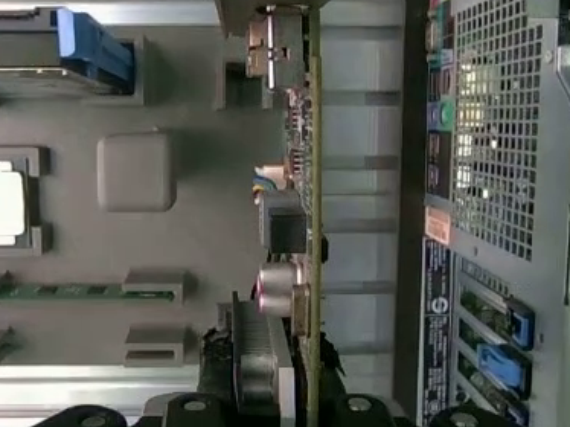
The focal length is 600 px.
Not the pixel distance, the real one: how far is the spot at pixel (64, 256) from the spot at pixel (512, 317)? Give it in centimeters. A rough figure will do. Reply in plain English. The vector from the spot at pixel (64, 256) to the spot at pixel (512, 317) has a length of 25 cm.
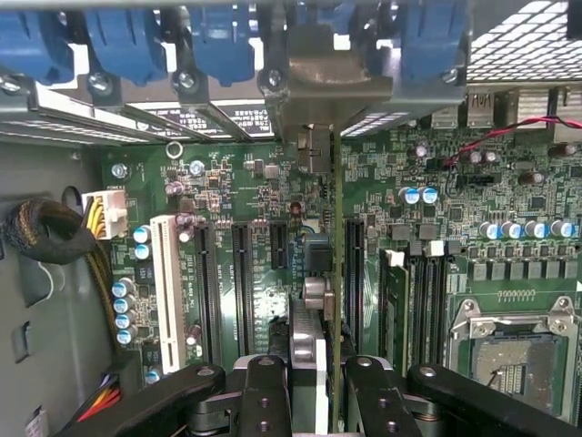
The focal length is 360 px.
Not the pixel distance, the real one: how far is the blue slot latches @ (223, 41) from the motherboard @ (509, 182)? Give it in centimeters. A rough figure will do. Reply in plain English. The vector from the blue slot latches @ (223, 41) to the motherboard @ (509, 182) has a length of 18 cm.
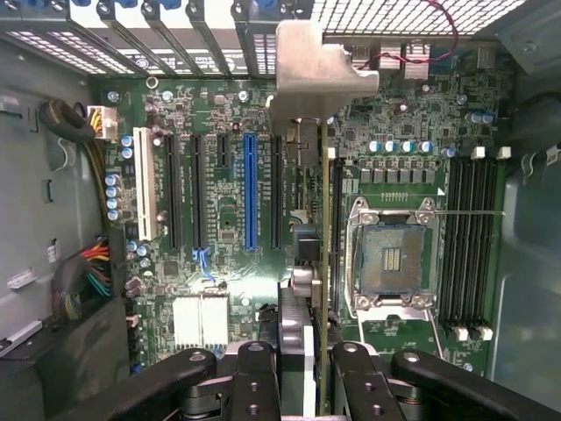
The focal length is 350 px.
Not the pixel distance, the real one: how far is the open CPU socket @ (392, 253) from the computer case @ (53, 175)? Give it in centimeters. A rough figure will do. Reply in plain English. The vector from the open CPU socket @ (392, 253) to the computer case @ (53, 175) has a length of 25 cm.
